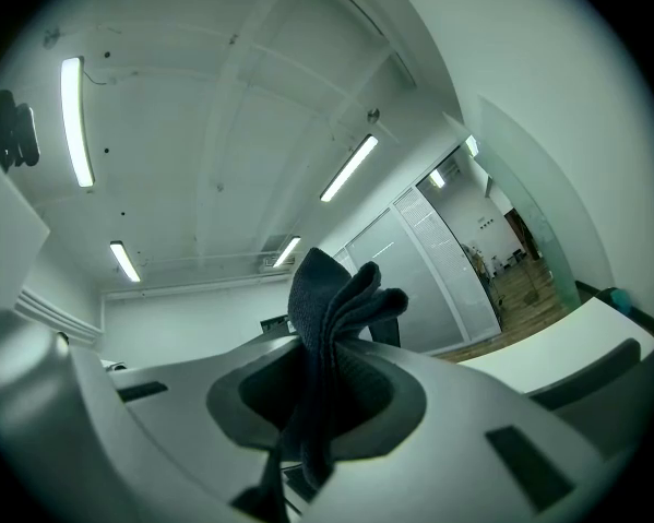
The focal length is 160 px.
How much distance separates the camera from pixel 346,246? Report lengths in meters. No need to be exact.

3.26 meters

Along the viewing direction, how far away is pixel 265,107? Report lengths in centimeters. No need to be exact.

150 centimeters

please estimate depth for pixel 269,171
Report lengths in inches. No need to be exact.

96 inches

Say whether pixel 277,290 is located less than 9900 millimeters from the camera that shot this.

Yep

